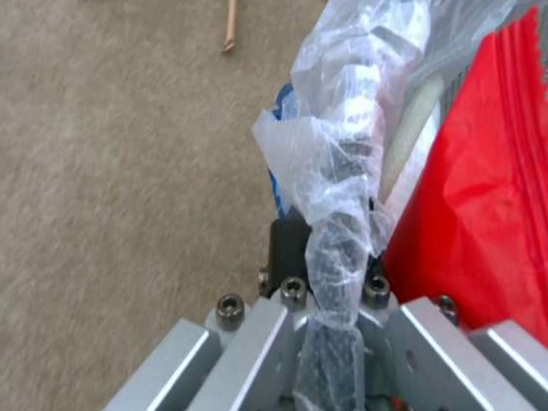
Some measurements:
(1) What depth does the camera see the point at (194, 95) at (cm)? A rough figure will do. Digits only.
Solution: 49
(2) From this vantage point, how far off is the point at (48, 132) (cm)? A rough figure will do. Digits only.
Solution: 43
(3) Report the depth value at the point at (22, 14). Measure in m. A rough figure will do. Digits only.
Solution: 0.49
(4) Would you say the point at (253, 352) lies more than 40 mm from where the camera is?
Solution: yes
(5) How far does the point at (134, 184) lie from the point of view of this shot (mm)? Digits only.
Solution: 425
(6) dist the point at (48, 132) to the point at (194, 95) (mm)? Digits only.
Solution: 196
